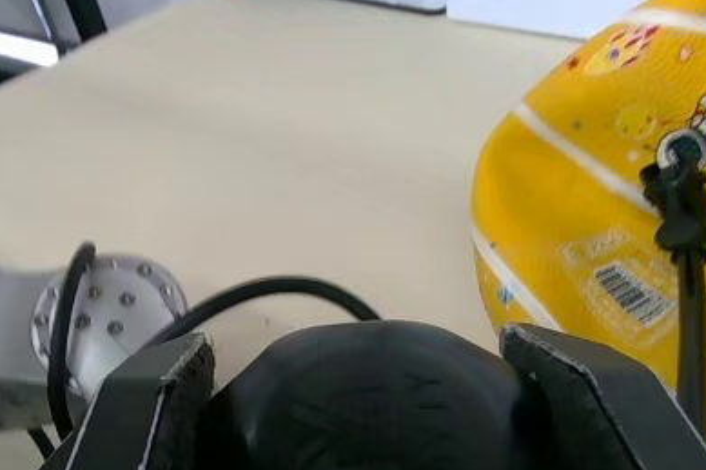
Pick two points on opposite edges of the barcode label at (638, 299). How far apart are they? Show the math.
Actual size ≈ 2.7 cm
Opposite edges: (600, 269), (661, 317)
Apparent size = √((661 − 600)² + (317 − 269)²) = 78 px
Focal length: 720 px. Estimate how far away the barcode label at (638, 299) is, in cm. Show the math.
Depth = focal length × actual size ÷ apparent size = 720 × 2.7 ÷ 78 = 24.9 cm
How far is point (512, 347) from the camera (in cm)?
9.5
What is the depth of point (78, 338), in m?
0.249
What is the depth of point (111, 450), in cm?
6.9
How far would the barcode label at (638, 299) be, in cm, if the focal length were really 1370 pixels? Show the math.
Depth = focal length × actual size ÷ apparent size = 1370 × 2.7 ÷ 78 = 47.4 cm
